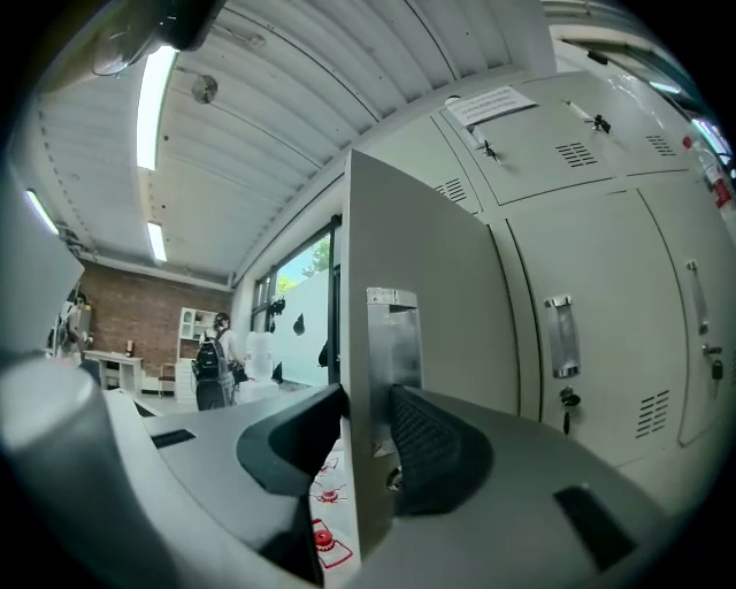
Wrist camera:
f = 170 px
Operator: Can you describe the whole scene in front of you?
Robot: Your gripper is at the handle of an open, pale grey locker door, with more lockers to the right, some with keys in their locks. On the left, the room stretches back under a white ribbed ceiling with strip lights, past a window, to where someone wearing a dark backpack is standing. Red objects can be seen low down, below the open door.
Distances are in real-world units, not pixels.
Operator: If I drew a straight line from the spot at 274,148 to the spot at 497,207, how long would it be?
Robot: 191.3 centimetres.
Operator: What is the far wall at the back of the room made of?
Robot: The far wall looks like it is made of brick.
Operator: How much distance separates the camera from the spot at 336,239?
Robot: 171.2 centimetres.
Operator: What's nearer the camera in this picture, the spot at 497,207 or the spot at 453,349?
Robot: The spot at 453,349.
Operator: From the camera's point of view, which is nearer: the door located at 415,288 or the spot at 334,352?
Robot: The door located at 415,288.
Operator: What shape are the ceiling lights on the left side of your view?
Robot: They are long, narrow strips.
